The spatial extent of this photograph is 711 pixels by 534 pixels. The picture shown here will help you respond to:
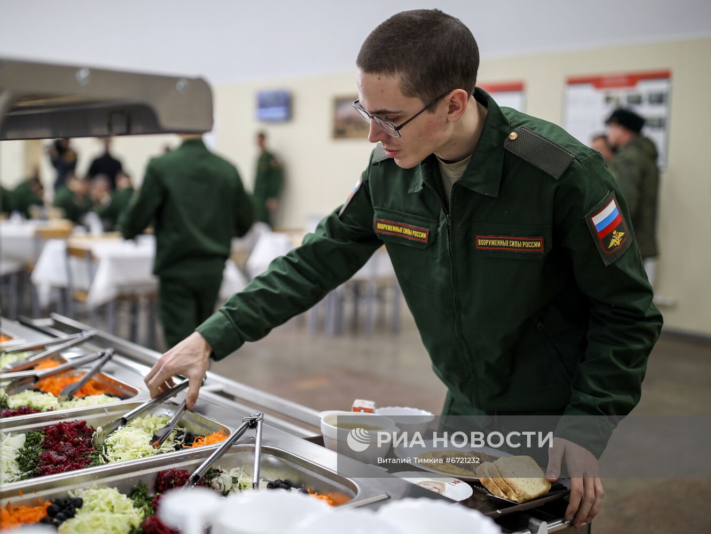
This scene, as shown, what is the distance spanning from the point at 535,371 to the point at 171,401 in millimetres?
783

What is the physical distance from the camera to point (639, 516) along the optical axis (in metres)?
2.85

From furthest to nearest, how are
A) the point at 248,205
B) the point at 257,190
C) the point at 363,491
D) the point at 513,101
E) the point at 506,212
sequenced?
the point at 257,190
the point at 513,101
the point at 248,205
the point at 506,212
the point at 363,491

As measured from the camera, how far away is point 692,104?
21.1 ft

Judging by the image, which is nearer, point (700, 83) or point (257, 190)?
point (700, 83)

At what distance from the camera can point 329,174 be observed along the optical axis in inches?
380

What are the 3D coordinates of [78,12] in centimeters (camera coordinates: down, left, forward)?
(-345, 375, 940)

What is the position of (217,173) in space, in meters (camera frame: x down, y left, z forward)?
(-0.54, 0.80, 4.00)

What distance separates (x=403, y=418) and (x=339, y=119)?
27.5 ft

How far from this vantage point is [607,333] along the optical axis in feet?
4.20

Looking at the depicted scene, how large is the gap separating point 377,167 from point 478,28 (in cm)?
655

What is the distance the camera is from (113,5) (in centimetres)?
908

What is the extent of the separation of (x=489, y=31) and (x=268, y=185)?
397cm

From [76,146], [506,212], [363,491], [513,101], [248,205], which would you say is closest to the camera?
[363,491]

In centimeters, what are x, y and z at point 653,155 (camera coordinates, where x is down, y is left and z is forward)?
(-92, -246, 574)

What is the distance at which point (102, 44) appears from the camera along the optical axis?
10281mm

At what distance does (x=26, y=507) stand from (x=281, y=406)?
70cm

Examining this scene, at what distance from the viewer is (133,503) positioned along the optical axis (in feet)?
3.49

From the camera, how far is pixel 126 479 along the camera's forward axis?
112 centimetres

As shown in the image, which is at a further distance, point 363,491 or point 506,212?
point 506,212

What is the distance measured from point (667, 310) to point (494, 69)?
3220 mm

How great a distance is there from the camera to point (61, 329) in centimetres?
233

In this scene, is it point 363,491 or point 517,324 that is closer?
point 363,491
